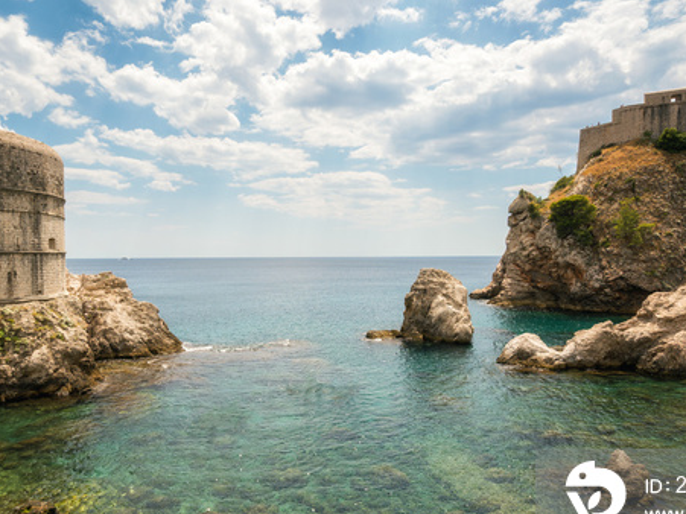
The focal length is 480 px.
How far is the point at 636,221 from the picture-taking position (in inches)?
1882

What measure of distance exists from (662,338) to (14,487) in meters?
29.7

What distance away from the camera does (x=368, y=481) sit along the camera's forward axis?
14.0 m

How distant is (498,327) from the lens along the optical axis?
141 ft

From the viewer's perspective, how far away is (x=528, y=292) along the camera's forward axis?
57335 mm

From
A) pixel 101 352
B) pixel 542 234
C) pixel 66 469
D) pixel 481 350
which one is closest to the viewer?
pixel 66 469

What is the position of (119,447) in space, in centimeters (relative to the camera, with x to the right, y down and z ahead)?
(-769, 656, 1553)

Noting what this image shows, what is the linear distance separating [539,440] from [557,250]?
37209 millimetres

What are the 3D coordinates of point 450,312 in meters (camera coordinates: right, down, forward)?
(7.63, 4.10, 35.67)

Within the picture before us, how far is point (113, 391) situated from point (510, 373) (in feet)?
67.4

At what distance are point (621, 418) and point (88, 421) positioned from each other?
20.5 m

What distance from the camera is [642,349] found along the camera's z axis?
88.9 ft

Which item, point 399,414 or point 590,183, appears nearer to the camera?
point 399,414

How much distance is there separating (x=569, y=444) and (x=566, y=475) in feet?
8.02

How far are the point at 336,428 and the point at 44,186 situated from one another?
18612 mm

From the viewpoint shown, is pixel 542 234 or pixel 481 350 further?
pixel 542 234

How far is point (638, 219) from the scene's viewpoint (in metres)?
47.9

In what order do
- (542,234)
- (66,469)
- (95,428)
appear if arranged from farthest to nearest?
(542,234) → (95,428) → (66,469)

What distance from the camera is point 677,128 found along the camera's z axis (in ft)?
181

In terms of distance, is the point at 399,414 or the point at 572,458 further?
the point at 399,414

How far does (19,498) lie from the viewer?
1199 cm

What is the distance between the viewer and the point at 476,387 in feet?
80.3

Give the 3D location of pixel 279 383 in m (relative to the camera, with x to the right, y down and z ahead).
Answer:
(-3.46, 6.73, 24.85)
